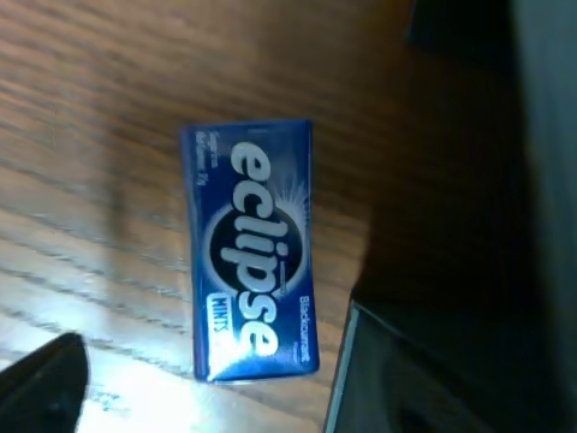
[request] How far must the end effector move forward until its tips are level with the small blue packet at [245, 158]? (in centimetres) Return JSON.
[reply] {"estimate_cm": 3.5}
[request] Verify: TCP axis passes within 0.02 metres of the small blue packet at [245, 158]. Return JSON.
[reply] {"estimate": false}
